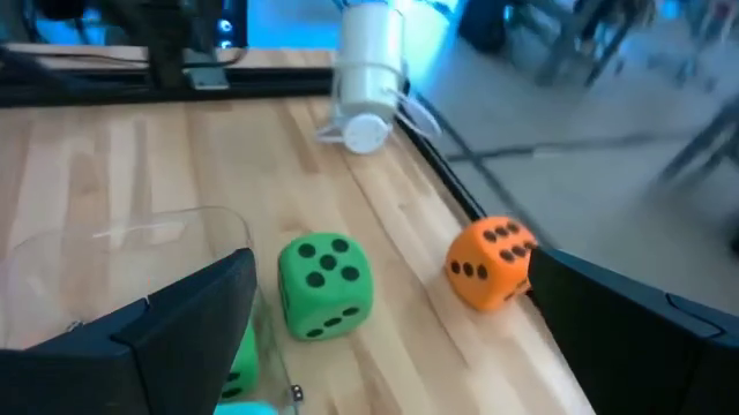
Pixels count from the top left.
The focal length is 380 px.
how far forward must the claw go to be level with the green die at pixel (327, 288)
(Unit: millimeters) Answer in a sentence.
The approach-axis offset between the TCP and the green die at pixel (327, 288) is 188 mm.
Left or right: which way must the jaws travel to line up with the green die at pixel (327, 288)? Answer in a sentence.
Aligning the TCP with the green die at pixel (327, 288) requires a shift to the left.
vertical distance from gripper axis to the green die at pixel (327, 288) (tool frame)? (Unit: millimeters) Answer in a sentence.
The TCP, moving up or down in the tool frame to center on the green die at pixel (327, 288), needs to go 126 mm down.
